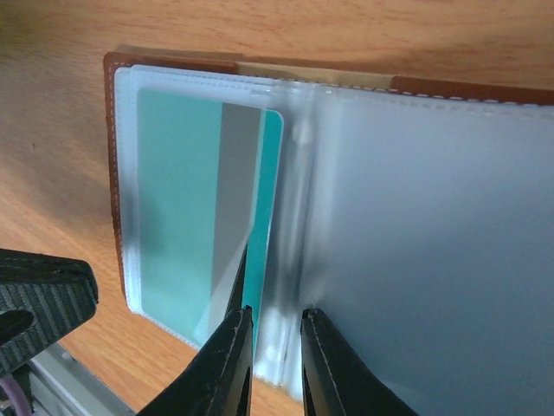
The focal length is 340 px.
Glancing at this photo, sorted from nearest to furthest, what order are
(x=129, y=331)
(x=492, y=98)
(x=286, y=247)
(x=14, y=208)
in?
(x=492, y=98) → (x=286, y=247) → (x=129, y=331) → (x=14, y=208)

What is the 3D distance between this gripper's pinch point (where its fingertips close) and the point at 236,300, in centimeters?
1.6

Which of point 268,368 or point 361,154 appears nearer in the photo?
point 361,154

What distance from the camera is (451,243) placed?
0.066 metres

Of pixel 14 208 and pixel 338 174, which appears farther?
pixel 14 208

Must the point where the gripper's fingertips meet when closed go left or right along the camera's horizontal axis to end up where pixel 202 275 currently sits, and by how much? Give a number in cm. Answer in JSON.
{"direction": "left", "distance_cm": 2.4}

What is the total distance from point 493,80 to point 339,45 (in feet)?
0.111

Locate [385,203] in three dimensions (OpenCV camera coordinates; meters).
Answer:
(0.023, 0.000, 0.071)

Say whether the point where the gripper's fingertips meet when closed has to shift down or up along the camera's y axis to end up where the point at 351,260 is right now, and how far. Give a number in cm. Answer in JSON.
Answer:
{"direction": "up", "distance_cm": 2.1}

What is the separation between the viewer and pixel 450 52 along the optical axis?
69mm

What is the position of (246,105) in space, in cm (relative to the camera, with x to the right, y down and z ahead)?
(-0.7, -2.5, 8.5)

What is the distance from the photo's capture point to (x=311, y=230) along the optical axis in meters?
0.084

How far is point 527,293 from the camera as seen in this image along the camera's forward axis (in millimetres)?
61

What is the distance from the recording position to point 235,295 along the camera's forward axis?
10.5 cm

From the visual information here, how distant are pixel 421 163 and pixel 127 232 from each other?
0.346ft

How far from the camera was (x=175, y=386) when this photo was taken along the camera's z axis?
5.6cm

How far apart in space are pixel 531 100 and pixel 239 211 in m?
0.070

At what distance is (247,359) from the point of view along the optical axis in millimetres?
85

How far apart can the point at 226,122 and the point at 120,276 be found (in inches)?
4.00

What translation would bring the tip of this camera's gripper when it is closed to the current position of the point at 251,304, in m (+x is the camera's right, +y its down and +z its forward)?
(-0.008, -0.004, 0.007)

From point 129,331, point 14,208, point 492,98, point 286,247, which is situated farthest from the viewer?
point 14,208

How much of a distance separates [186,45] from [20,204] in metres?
0.158

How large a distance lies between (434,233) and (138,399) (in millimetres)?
179

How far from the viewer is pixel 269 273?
0.095 meters

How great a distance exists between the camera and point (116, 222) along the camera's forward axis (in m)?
0.146

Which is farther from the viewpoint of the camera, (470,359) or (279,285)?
(279,285)

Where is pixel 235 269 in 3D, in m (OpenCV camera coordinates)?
(-0.012, 0.019, 0.102)
